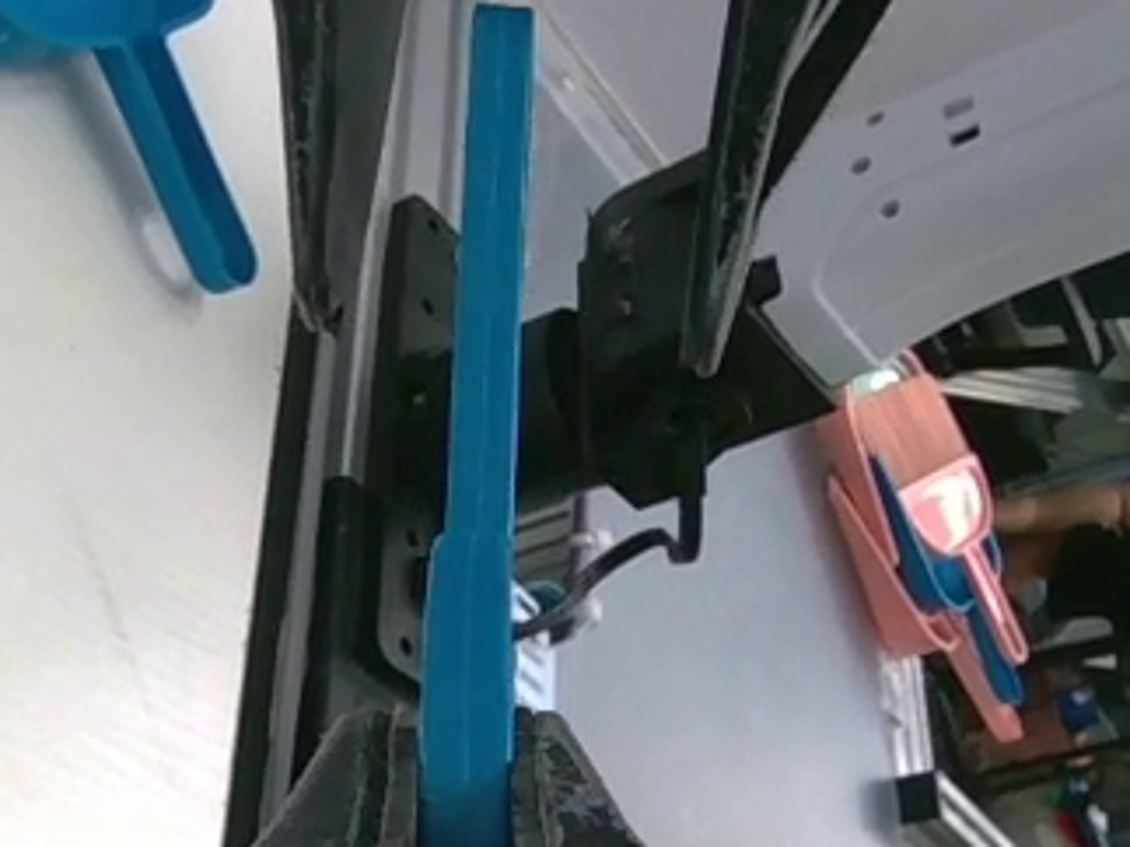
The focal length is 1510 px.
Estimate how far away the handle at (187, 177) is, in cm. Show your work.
True size ≈ 7.2 cm
Opposite edges: (128, 45), (236, 288)
Size in the image = √((236 - 128)² + (288 - 45)²) = 266 px
Depth = focal length × true size / size in the image = 1510 × 7.2 / 266 = 40.9 cm
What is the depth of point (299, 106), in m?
0.20
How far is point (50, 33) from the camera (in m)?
0.39
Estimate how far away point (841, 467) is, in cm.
88.0
